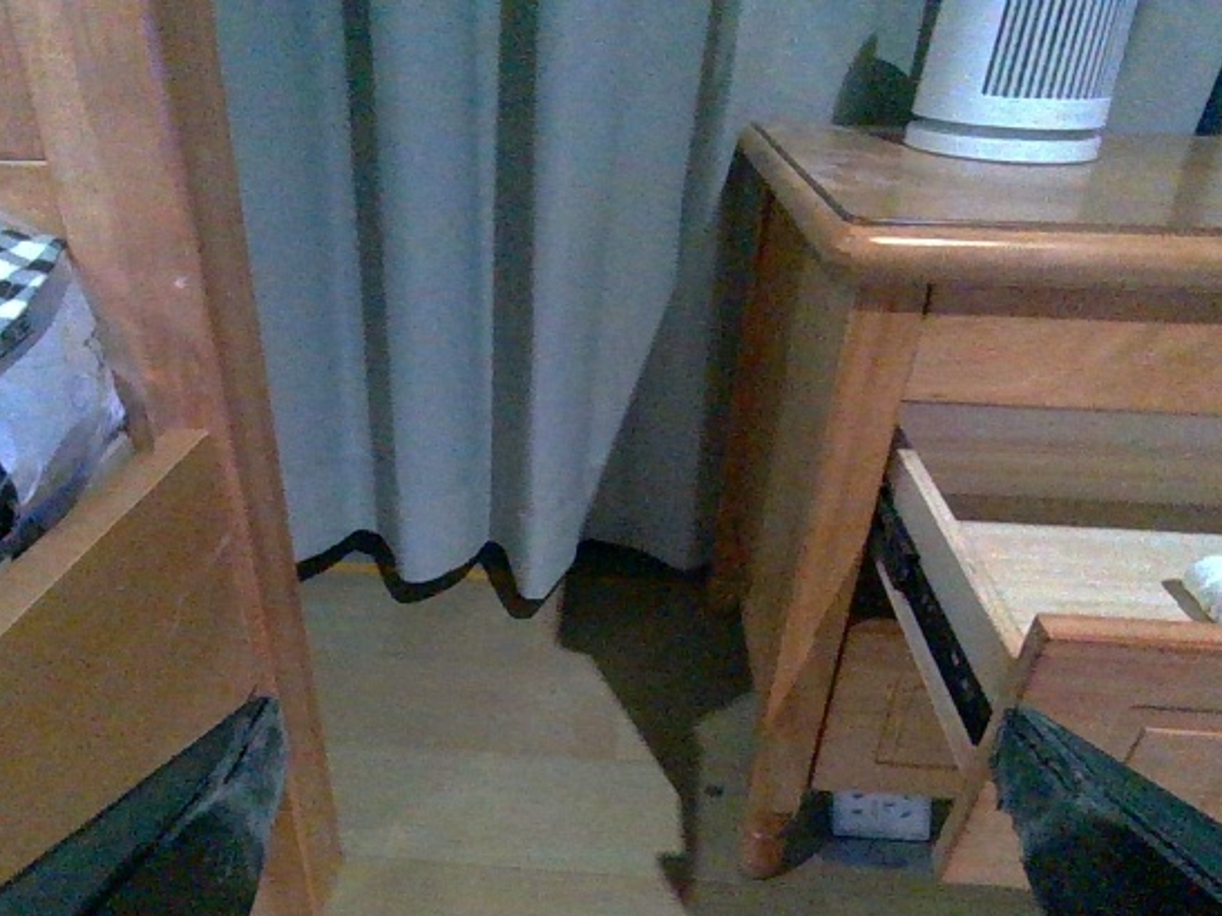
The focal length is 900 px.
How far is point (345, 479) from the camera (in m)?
0.950
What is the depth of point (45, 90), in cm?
36.6
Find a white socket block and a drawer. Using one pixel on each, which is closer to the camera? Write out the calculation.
White socket block: pixel (892, 816), depth ~ 72.1 cm
Drawer: pixel (1071, 619), depth ~ 31.2 cm
Depths: 31.2 < 72.1
Answer: drawer
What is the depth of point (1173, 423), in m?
0.495
